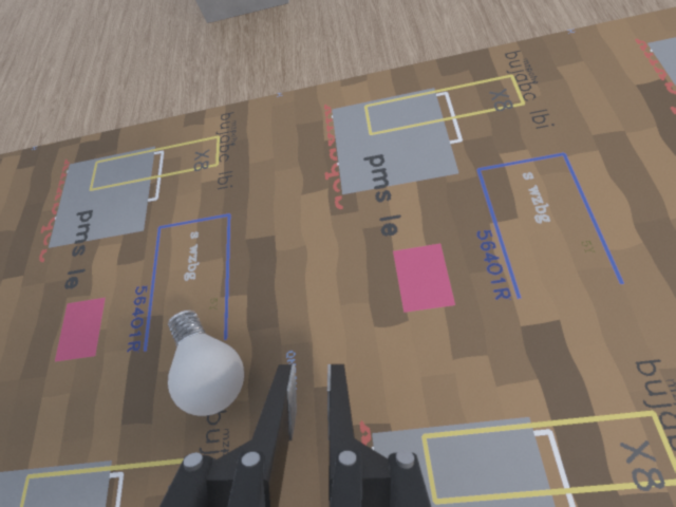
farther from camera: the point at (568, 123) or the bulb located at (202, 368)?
The point at (568, 123)

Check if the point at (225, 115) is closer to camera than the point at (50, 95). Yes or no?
Yes

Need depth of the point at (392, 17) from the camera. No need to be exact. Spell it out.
One thousand six hundred seventy millimetres

